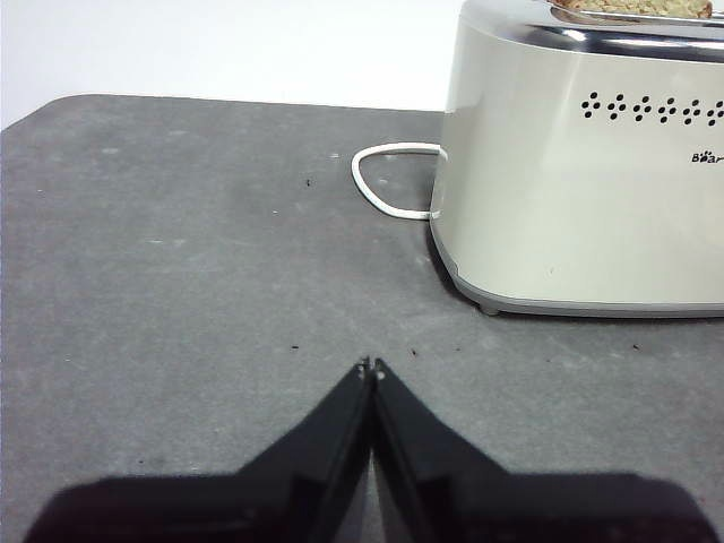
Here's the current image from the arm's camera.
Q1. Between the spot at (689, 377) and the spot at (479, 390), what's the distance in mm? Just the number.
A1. 135

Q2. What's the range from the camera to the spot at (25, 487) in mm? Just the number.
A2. 232

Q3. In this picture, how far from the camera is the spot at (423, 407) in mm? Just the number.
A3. 102

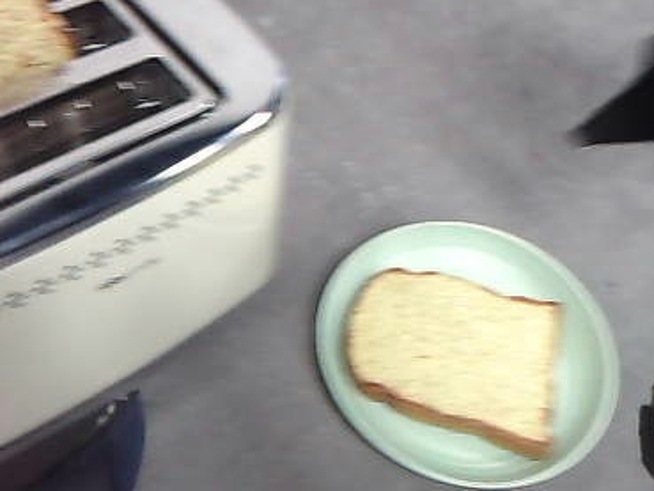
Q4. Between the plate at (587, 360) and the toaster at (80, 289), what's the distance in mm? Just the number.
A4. 346

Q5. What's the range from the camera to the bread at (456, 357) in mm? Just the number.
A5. 535

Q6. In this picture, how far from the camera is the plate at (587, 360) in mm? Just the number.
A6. 559

